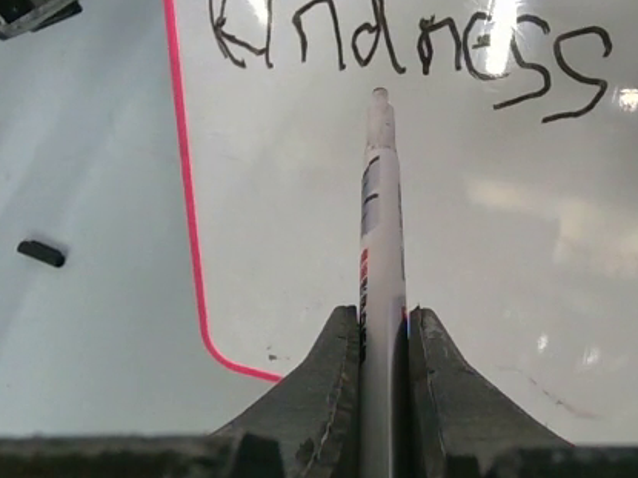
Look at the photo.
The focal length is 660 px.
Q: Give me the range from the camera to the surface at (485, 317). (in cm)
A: Approximately 35.4cm.
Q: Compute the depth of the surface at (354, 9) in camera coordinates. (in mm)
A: 313mm from the camera.
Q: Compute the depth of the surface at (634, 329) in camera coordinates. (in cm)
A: Approximately 31.9cm.
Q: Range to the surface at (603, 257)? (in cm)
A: 31.1cm, roughly.
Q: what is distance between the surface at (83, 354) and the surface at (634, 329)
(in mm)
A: My estimate is 394mm.
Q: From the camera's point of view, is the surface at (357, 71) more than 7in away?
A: Yes.
